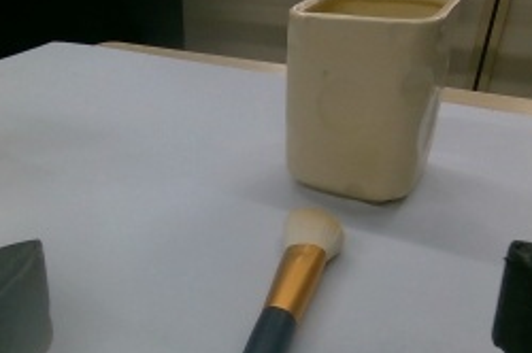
Which word wrongly describes where the dark handle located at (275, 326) is relative to the cup, left or right?

right

To shift the view from the dark handle toward the cup, should the camera pan right or left?

right

Sliding a ruler held flat across the picture from its top edge downward, which of the dark handle or the cup does the ruler reach first?

the cup

